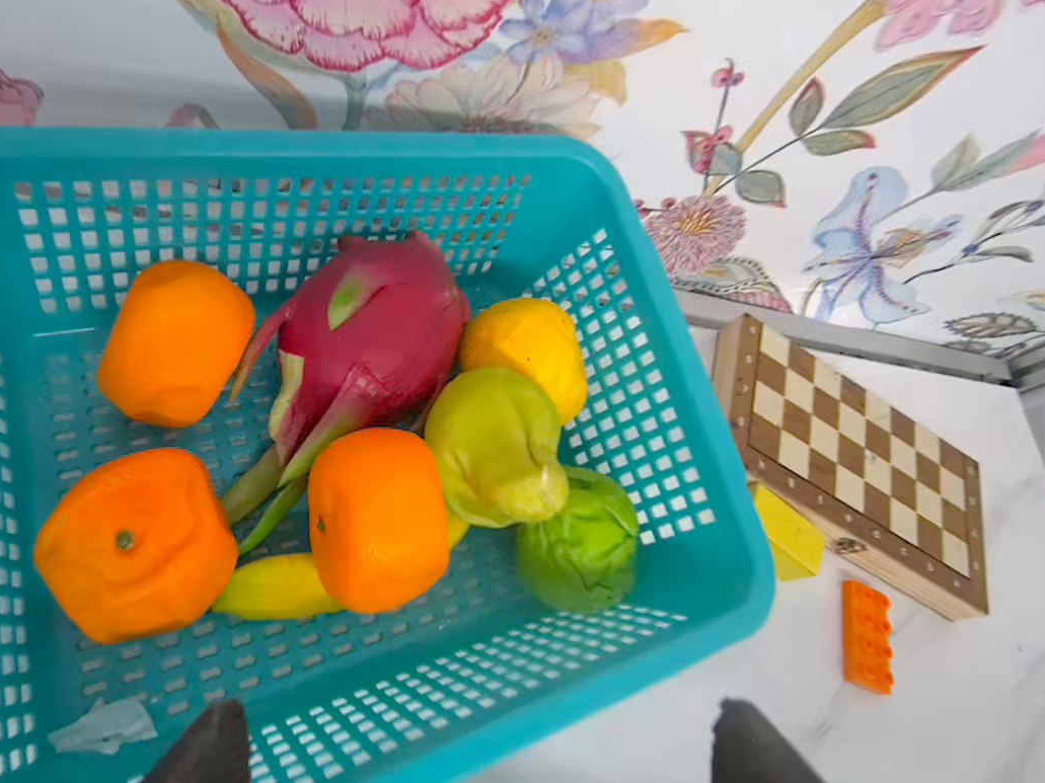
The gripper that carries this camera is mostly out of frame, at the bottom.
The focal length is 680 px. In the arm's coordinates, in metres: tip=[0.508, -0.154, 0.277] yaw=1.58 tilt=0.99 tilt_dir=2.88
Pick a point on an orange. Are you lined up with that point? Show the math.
Orange: pixel (137, 544)
Going straight down, the gripper lands at: (250, 738)
Gap right in the image ≈ -0.059 m
Gap up in the image ≈ 0.066 m
Image right, in the arm's axes = (cos(yaw), sin(yaw)) = (cos(1.58), sin(1.58)) = (-0.009, 1.000)
Image up, in the arm's axes = (-sin(yaw), cos(yaw)) = (-1.000, -0.009)
Move = gap right * image right + gap up * image up = -0.059 * (-0.009, 1.000) + 0.066 * (-1.000, -0.009) = (-0.065, -0.060) m
New position = tip + move = (0.508, -0.154) + (-0.065, -0.060) = (0.443, -0.214) m
Length of the move = sqrt((-0.065)^2 + (-0.060)^2) = 0.088 m
Lined up (within 0.02 m)? 0.088 >= 0.02, so no
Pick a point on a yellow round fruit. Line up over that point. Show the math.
Yellow round fruit: pixel (522, 337)
Going straight down, the gripper lands at: (250, 738)
Gap right in the image ≈ 0.104 m
Gap up in the image ≈ 0.176 m
Image right, in the arm's axes = (cos(yaw), sin(yaw)) = (cos(1.58), sin(1.58)) = (-0.009, 1.000)
Image up, in the arm's axes = (-sin(yaw), cos(yaw)) = (-1.000, -0.009)
Move = gap right * image right + gap up * image up = 0.104 * (-0.009, 1.000) + 0.176 * (-1.000, -0.009) = (-0.177, 0.102) m
New position = tip + move = (0.508, -0.154) + (-0.177, 0.102) = (0.331, -0.052) m
Length of the move = sqrt((-0.177)^2 + 0.102^2) = 0.204 m
Lined up before the move (within 0.02 m)? 0.204 >= 0.02, so no
